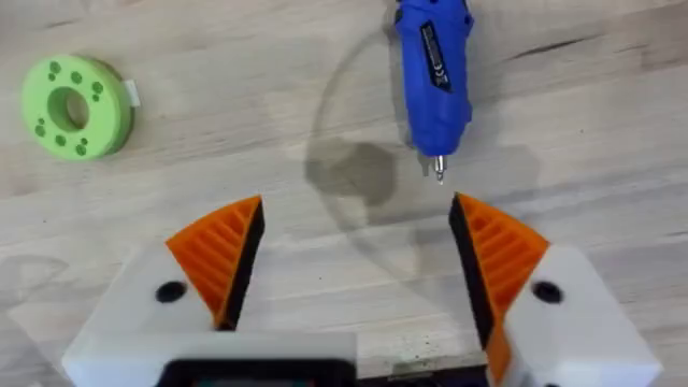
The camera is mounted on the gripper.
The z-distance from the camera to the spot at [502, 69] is thirty-two centimetres.
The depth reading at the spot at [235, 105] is thirty-four centimetres.
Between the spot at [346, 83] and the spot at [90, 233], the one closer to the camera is the spot at [346, 83].
